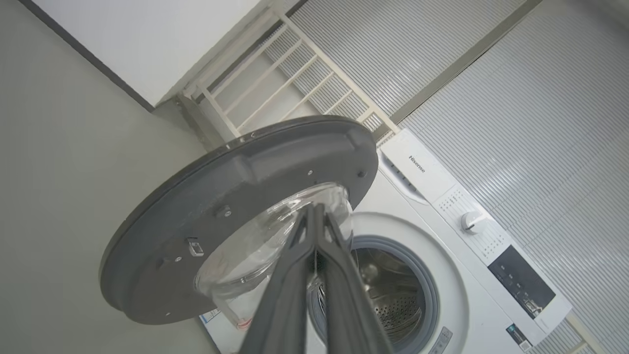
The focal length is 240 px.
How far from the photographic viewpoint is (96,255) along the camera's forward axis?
0.568m

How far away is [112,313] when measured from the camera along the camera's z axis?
0.526m

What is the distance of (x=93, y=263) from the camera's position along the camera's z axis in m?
0.554
